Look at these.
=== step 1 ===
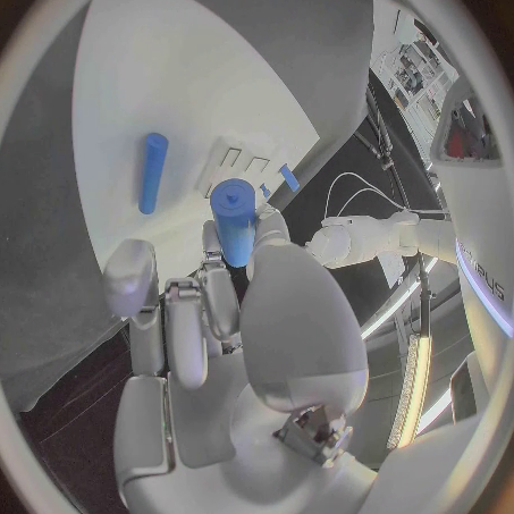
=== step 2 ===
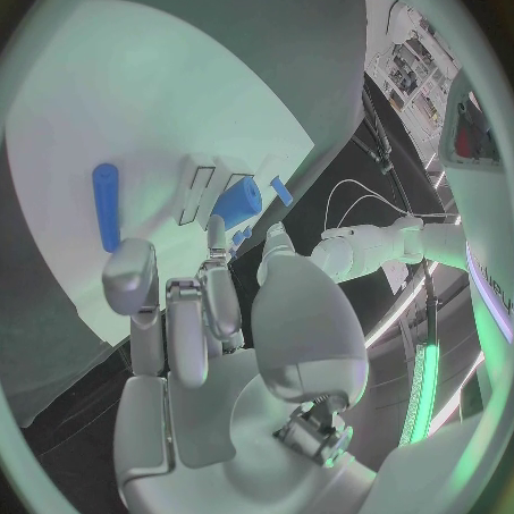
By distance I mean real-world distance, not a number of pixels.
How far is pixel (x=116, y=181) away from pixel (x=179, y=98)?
About 52mm.
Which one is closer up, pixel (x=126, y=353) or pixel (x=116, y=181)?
Pixel (x=116, y=181).
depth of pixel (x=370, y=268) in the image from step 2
About 342mm.
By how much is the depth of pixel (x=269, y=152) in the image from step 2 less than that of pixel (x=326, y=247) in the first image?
178mm.
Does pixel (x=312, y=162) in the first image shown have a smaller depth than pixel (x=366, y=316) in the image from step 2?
Yes.
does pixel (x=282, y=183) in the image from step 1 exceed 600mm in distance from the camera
No.
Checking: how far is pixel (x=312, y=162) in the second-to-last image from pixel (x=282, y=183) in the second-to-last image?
About 130mm.
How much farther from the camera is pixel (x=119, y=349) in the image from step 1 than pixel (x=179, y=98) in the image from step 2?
461mm.
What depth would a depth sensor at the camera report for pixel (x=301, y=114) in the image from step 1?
About 161mm.
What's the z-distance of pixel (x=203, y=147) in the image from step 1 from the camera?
About 111mm.
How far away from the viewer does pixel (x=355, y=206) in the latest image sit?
About 579mm.
